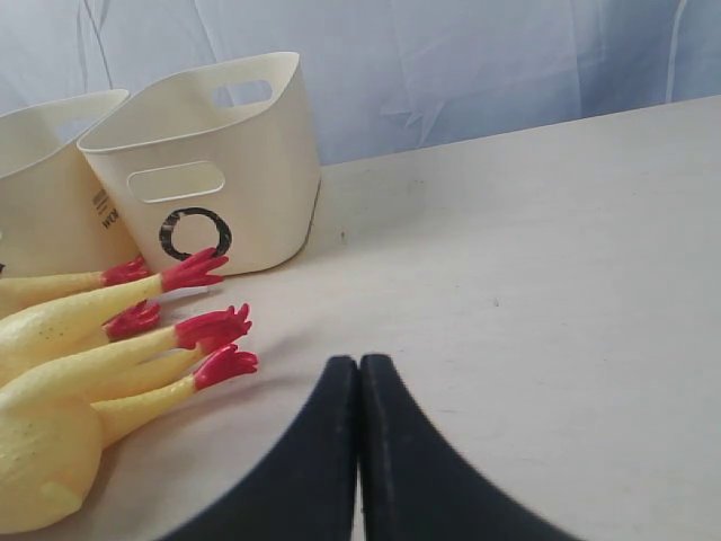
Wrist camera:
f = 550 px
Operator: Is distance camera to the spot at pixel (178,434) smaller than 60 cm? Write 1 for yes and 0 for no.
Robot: 1
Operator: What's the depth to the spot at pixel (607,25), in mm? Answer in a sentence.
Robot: The range from the camera to the spot at pixel (607,25) is 691 mm.
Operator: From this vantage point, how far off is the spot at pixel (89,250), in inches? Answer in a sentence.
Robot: The spot at pixel (89,250) lies at roughly 20.0 in from the camera.
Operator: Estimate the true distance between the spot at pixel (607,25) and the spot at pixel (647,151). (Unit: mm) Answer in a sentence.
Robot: Between the spot at pixel (607,25) and the spot at pixel (647,151), the distance is 233 mm.
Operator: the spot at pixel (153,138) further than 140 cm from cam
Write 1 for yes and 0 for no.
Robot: 0
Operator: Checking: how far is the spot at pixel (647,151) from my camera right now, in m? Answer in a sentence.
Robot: Relative to the camera, the spot at pixel (647,151) sits at a depth of 0.546 m.
